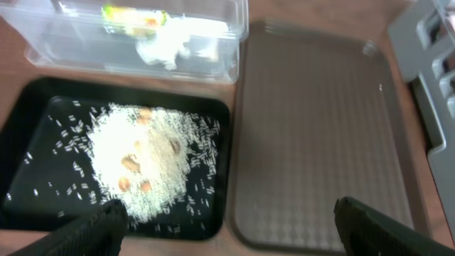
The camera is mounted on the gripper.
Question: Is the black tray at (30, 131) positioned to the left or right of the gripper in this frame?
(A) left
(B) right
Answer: (A)

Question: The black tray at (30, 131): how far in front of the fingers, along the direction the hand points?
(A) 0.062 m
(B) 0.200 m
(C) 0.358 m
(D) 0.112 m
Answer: (B)

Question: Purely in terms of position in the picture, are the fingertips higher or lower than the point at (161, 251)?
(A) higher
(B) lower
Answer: (A)

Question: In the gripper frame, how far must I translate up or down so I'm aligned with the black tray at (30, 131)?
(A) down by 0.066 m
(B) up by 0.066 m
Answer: (A)

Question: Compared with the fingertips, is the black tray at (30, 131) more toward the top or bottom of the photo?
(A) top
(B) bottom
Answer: (A)

